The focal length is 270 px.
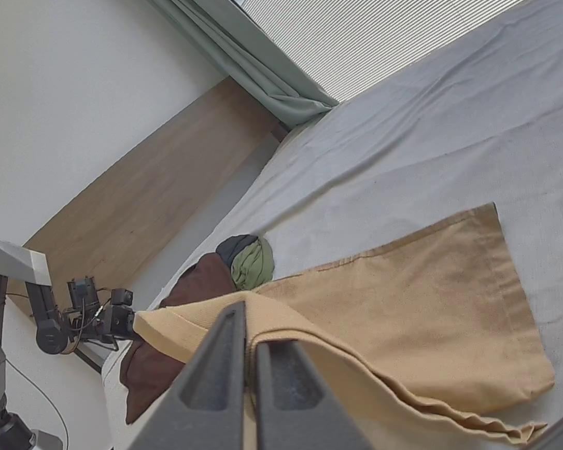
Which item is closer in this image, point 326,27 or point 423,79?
point 423,79

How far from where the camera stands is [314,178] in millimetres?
768

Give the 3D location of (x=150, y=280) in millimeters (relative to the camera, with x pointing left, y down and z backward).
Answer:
(500, 230, -981)

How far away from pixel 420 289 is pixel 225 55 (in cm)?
131.4

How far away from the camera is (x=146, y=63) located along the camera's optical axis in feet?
3.451

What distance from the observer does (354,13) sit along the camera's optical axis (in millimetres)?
896

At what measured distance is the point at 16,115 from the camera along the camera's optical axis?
0.712 meters

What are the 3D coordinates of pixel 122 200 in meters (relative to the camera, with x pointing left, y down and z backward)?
(0.624, -0.077, -0.951)

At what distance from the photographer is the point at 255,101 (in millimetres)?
1377

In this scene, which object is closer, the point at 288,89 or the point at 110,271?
the point at 110,271

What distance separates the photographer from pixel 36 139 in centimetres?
77.1

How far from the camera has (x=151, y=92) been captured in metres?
1.064

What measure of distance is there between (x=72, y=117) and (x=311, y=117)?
1.110m

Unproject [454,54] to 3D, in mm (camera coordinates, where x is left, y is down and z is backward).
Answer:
(-552, -483, -647)

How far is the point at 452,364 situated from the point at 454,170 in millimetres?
303

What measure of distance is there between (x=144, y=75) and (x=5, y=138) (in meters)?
0.694

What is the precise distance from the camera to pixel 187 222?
1.091 meters

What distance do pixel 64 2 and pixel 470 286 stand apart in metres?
1.793

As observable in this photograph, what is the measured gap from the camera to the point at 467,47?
0.608m

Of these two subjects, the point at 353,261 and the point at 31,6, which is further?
the point at 31,6

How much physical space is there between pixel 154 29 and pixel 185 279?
4.247 feet
